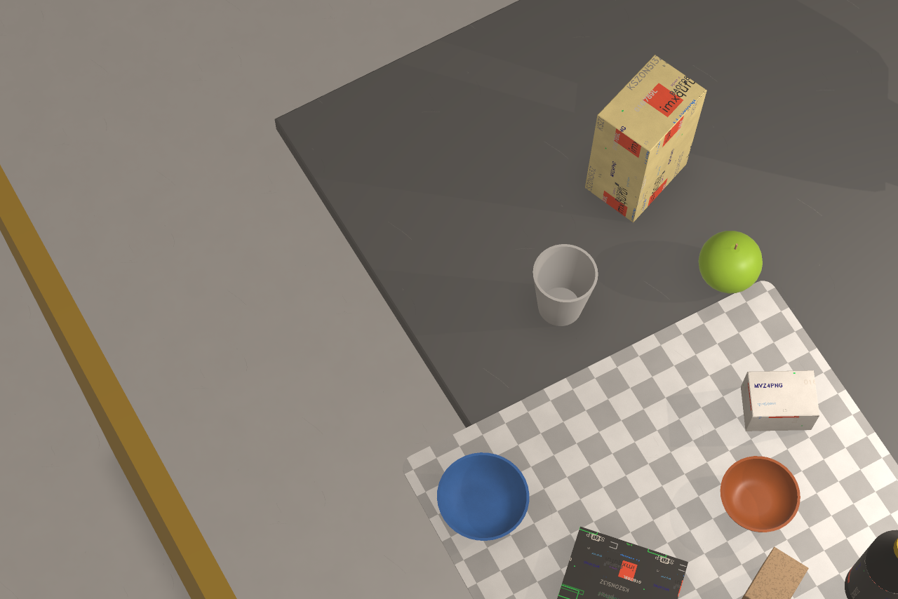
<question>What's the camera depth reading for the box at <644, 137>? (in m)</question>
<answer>1.78 m</answer>
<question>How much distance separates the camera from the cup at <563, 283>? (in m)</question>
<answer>1.87 m</answer>
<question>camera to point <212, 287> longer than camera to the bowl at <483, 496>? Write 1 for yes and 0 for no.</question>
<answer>1</answer>
